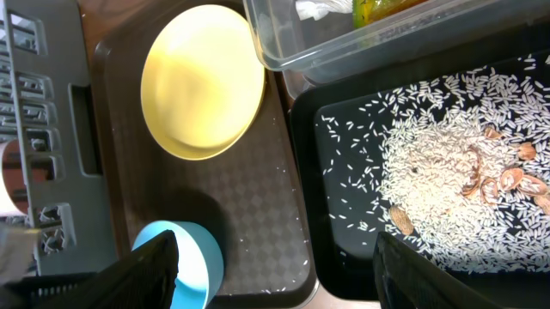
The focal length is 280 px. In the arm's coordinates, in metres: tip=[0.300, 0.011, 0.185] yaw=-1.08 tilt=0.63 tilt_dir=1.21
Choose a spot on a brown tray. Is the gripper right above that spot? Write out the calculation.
Brown tray: at (232, 192)
Going straight down, the gripper lands at: (359, 196)
Error right in the image ≈ -0.145 m
Error up in the image ≈ -0.004 m
Image right, in the arm's axes = (cos(yaw), sin(yaw)) = (cos(-1.08), sin(-1.08)) = (0.471, -0.882)
Image up, in the arm's axes = (-sin(yaw), cos(yaw)) = (0.882, 0.471)
Move = error right * image right + error up * image up = -0.145 * (0.471, -0.882) + (-0.004) * (0.882, 0.471) = (-0.072, 0.126) m
Target = tip + move = (0.300, 0.011) + (-0.072, 0.126) = (0.228, 0.137) m
Length of the move = sqrt((-0.072)^2 + 0.126^2) = 0.145 m
Lined up (within 0.02 m)? 0.145 >= 0.02, so no
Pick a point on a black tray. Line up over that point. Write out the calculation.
Black tray: at (345, 271)
Going straight down, the gripper lands at: (359, 196)
Error right in the image ≈ -0.014 m
Error up in the image ≈ -0.075 m
Image right, in the arm's axes = (cos(yaw), sin(yaw)) = (cos(-1.08), sin(-1.08)) = (0.471, -0.882)
Image up, in the arm's axes = (-sin(yaw), cos(yaw)) = (0.882, 0.471)
Move = error right * image right + error up * image up = -0.014 * (0.471, -0.882) + (-0.075) * (0.882, 0.471) = (-0.073, -0.023) m
Target = tip + move = (0.300, 0.011) + (-0.073, -0.023) = (0.227, -0.012) m
Length of the move = sqrt((-0.073)^2 + (-0.023)^2) = 0.077 m
Lined up already (within 0.02 m)? 0.077 >= 0.02, so no
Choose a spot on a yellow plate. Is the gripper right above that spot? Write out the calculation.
Yellow plate: at (203, 76)
Going straight down, the gripper lands at: (359, 196)
Error right in the image ≈ -0.188 m
Error up in the image ≈ 0.139 m
Image right, in the arm's axes = (cos(yaw), sin(yaw)) = (cos(-1.08), sin(-1.08)) = (0.471, -0.882)
Image up, in the arm's axes = (-sin(yaw), cos(yaw)) = (0.882, 0.471)
Move = error right * image right + error up * image up = -0.188 * (0.471, -0.882) + 0.139 * (0.882, 0.471) = (0.034, 0.231) m
Target = tip + move = (0.300, 0.011) + (0.034, 0.231) = (0.334, 0.242) m
Length of the move = sqrt(0.034^2 + 0.231^2) = 0.233 m
Lined up (within 0.02 m)? 0.233 >= 0.02, so no
